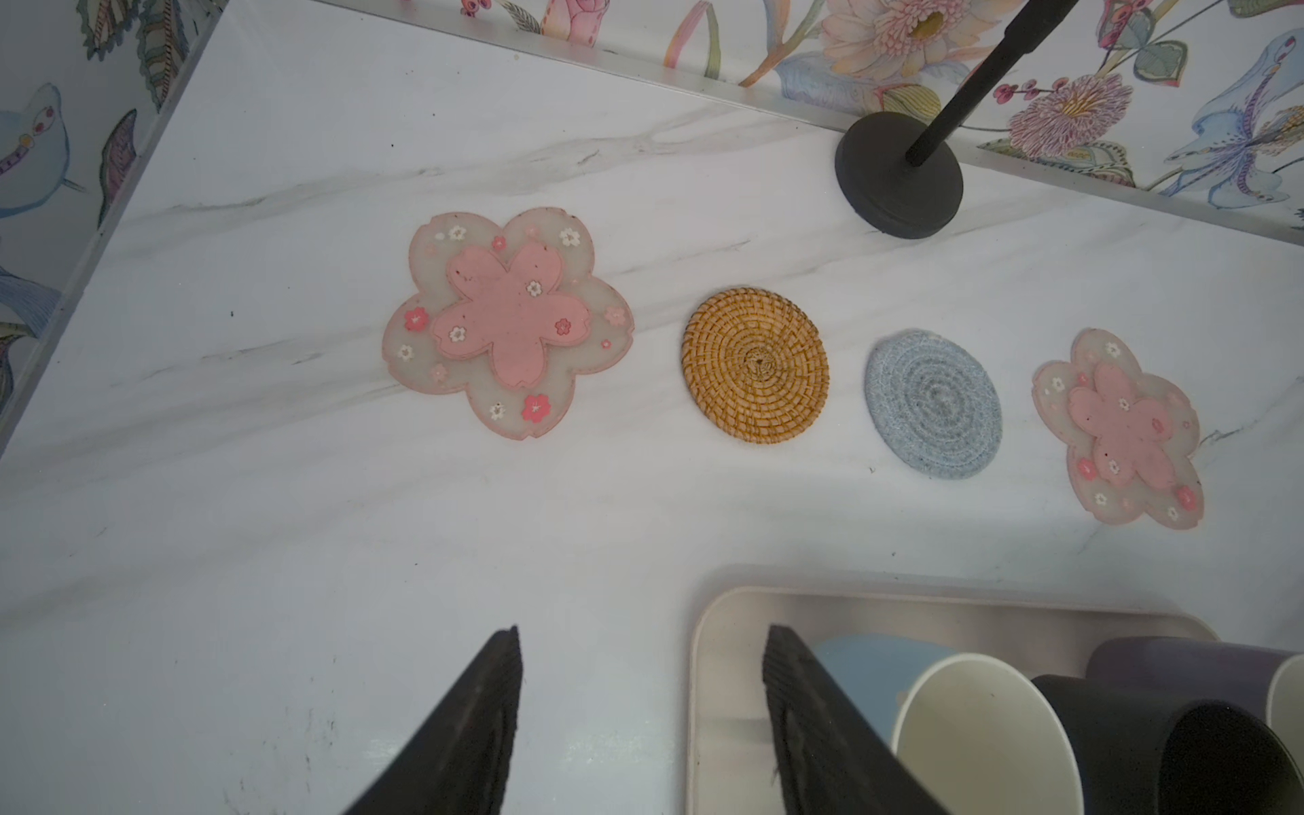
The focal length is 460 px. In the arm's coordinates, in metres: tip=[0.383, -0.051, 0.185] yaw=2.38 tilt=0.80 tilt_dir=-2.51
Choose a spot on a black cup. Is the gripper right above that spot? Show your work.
Black cup: at (1138, 759)
Spot straight below the gripper: (586, 595)
Error right in the picture ≈ 0.231 m
Error up in the picture ≈ -0.059 m
Picture right, in the arm's axes = (cos(yaw), sin(yaw)) = (cos(2.38), sin(2.38)) = (-0.724, 0.690)
Picture up, in the arm's axes = (-sin(yaw), cos(yaw)) = (-0.690, -0.724)
Move = error right · picture right + error up · picture up = 0.231 · (-0.724, 0.690) + (-0.059) · (-0.690, -0.724) = (-0.127, 0.202) m
Target = tip + move = (0.383, -0.051) + (-0.127, 0.202) = (0.256, 0.151) m
Distance to move = √((-0.127)² + 0.202²) = 0.239 m
Lined up (within 0.02 m)? 0.239 ≥ 0.02, so no
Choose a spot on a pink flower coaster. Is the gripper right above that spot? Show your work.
Pink flower coaster: at (513, 320)
Spot straight below the gripper: (586, 595)
Error right in the picture ≈ -0.051 m
Error up in the picture ≈ 0.157 m
Picture right, in the arm's axes = (cos(yaw), sin(yaw)) = (cos(2.38), sin(2.38)) = (-0.724, 0.690)
Picture up, in the arm's axes = (-sin(yaw), cos(yaw)) = (-0.690, -0.724)
Move = error right · picture right + error up · picture up = -0.051 · (-0.724, 0.690) + 0.157 · (-0.690, -0.724) = (-0.071, -0.149) m
Target = tip + move = (0.383, -0.051) + (-0.071, -0.149) = (0.312, -0.200) m
Distance to move = √((-0.071)² + (-0.149)²) = 0.165 m
Lined up (within 0.02 m)? 0.165 ≥ 0.02, so no
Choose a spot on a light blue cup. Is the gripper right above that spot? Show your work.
Light blue cup: at (876, 666)
Spot straight below the gripper: (586, 595)
Error right in the picture ≈ 0.125 m
Error up in the picture ≈ -0.026 m
Picture right, in the arm's axes = (cos(yaw), sin(yaw)) = (cos(2.38), sin(2.38)) = (-0.724, 0.690)
Picture up, in the arm's axes = (-sin(yaw), cos(yaw)) = (-0.690, -0.724)
Move = error right · picture right + error up · picture up = 0.125 · (-0.724, 0.690) + (-0.026) · (-0.690, -0.724) = (-0.073, 0.105) m
Target = tip + move = (0.383, -0.051) + (-0.073, 0.105) = (0.310, 0.054) m
Distance to move = √((-0.073)² + 0.105²) = 0.128 m
Lined up (within 0.02 m)? 0.128 ≥ 0.02, so no
